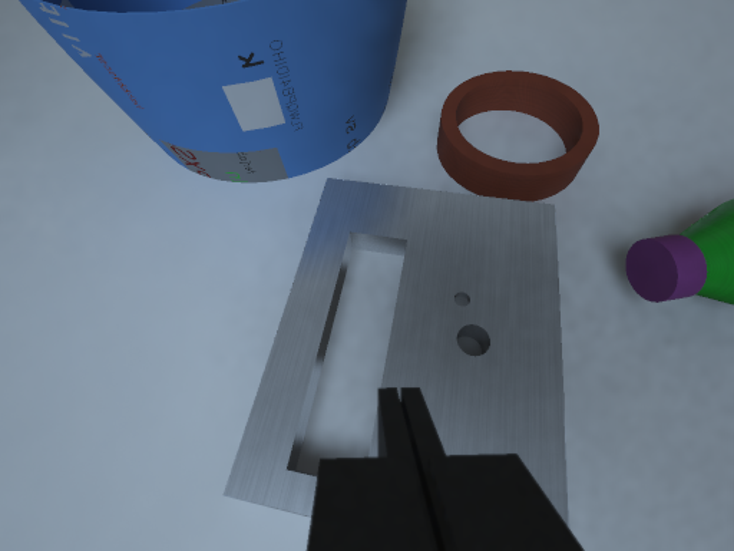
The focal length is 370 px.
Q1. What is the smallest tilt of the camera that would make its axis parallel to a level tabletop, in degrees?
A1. 62

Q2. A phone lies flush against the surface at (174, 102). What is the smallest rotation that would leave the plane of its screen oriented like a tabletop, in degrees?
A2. 82

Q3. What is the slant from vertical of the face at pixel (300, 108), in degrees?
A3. 9

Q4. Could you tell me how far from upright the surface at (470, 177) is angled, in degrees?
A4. 0

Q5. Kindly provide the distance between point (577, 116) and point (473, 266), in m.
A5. 0.129

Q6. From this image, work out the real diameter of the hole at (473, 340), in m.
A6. 0.015

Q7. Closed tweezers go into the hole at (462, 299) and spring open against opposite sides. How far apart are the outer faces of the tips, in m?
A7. 0.008

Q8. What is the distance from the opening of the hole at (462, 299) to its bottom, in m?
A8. 0.004

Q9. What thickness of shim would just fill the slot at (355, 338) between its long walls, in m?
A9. 0.032

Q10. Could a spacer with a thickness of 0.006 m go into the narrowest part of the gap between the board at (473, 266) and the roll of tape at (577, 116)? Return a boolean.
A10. True

